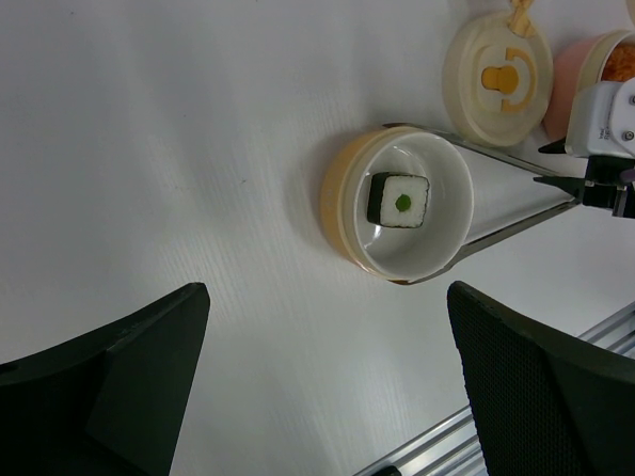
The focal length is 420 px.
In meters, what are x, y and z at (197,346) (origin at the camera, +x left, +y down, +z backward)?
(0.040, 0.036, -0.140)

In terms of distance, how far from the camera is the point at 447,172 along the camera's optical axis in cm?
32.8

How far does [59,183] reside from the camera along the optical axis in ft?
0.845

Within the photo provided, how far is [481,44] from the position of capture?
1.157 feet

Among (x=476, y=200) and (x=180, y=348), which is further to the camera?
(x=476, y=200)

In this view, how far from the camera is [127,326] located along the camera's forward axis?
0.102 metres

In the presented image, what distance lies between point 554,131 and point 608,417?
416mm

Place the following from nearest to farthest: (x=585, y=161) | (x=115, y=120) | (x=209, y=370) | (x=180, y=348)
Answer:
(x=180, y=348), (x=115, y=120), (x=209, y=370), (x=585, y=161)

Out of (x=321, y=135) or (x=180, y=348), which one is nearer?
(x=180, y=348)

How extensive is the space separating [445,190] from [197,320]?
25.4cm

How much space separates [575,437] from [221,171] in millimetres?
265

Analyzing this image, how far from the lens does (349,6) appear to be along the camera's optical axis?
1.028 ft

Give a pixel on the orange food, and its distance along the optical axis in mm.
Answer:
(626, 60), 384 mm

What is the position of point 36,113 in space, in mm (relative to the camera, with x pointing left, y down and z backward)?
(167, -74, -247)

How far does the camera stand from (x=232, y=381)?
329 millimetres

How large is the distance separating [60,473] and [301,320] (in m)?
0.275

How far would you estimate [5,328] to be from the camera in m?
0.260

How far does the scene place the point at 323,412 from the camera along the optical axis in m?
0.371
